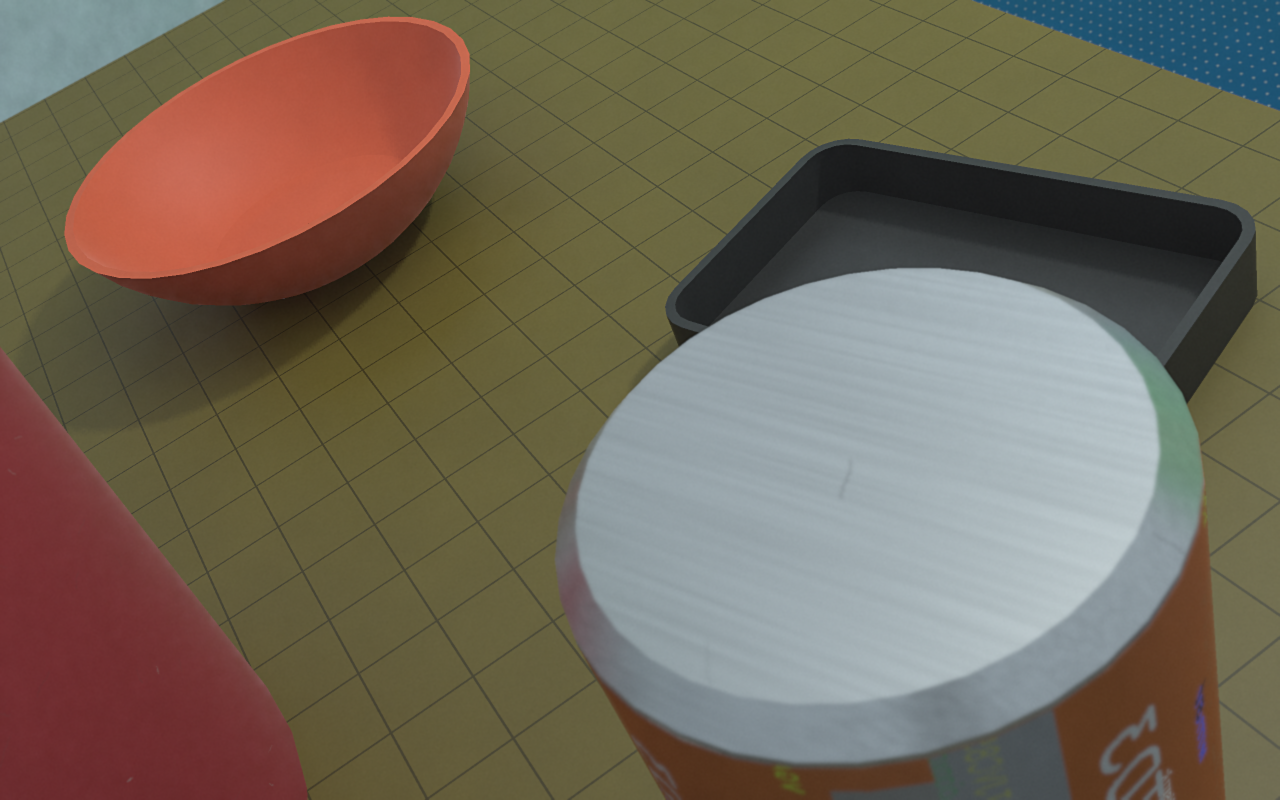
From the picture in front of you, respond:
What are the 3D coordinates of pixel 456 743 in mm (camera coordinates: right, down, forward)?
(-38, 72, 284)

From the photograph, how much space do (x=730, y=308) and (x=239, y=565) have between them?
143 mm

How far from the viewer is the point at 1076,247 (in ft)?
1.085

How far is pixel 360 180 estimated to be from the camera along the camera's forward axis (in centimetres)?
47.0

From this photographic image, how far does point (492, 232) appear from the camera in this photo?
1.398ft

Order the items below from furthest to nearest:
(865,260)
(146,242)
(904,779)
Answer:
(146,242), (865,260), (904,779)

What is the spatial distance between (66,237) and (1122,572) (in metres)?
0.379

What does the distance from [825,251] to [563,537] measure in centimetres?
21.4

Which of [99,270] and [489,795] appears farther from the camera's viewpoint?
[99,270]

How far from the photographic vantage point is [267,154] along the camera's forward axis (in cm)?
48.9

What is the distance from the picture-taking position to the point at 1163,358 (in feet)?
0.901

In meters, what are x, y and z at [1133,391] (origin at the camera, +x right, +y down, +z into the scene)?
(0.054, -0.001, 0.148)

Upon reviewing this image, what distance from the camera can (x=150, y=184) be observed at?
0.470 metres

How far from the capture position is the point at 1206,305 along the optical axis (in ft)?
0.923

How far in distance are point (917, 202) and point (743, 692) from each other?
0.250m

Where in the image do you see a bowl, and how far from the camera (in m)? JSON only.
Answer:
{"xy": [278, 166], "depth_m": 0.488}

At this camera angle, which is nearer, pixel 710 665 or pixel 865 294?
pixel 710 665

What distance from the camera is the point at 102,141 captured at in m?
0.578
